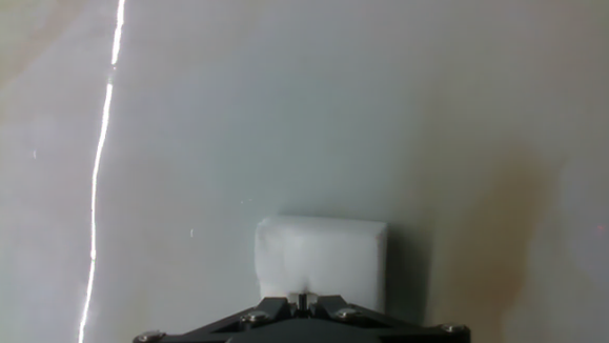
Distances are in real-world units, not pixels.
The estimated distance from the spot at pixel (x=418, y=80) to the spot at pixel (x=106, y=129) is 19.3 cm.
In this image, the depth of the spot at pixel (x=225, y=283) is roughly 28.4 cm.
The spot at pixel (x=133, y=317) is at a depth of 29.5 cm.
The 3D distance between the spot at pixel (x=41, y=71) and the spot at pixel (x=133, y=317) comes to 16.9 cm.
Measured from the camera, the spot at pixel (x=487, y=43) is 25.7 cm away.
